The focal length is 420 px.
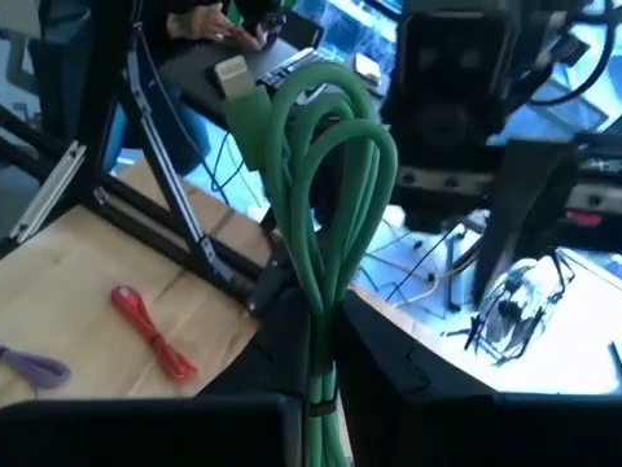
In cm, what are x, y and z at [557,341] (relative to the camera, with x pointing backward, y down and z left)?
(-288.6, 72.4, -164.5)

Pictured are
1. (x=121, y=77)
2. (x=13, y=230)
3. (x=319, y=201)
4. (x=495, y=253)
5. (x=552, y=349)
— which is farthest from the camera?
(x=552, y=349)

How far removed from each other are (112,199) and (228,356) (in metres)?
0.314

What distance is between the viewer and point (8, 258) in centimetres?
50.9

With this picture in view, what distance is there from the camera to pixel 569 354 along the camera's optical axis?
9.310 ft

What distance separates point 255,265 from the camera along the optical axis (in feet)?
2.281

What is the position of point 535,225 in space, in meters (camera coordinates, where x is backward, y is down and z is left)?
(-0.197, -0.004, -0.102)

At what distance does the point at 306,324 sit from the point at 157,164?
514 millimetres

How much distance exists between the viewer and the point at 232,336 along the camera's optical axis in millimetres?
600

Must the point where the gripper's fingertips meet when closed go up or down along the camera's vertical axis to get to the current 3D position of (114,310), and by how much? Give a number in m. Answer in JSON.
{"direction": "down", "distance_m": 0.083}

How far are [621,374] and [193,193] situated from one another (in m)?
3.397

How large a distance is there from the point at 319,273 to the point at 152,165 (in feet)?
1.666

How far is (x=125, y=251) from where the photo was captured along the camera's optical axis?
607 millimetres

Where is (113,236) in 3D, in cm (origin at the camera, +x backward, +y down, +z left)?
(-61.5, 0.5, 29.9)

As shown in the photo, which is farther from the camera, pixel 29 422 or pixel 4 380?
pixel 4 380

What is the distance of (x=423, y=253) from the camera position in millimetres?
2802

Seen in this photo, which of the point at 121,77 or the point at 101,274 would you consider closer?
the point at 121,77

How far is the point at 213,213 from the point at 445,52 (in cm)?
61.1

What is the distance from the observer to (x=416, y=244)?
2.845 metres

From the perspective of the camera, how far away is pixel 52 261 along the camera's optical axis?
53.8cm

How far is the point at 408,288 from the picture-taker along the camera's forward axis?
2.451 metres

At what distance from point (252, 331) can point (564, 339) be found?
9.906 ft

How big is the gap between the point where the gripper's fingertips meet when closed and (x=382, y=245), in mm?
2569

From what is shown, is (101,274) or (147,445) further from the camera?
(101,274)

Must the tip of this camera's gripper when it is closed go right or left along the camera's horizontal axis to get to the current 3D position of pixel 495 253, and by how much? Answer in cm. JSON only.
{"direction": "right", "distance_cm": 6.5}

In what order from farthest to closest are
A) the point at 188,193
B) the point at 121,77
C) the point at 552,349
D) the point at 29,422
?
the point at 552,349 → the point at 188,193 → the point at 121,77 → the point at 29,422

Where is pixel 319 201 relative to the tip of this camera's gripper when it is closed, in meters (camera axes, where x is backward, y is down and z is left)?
(-0.113, -0.036, -0.001)
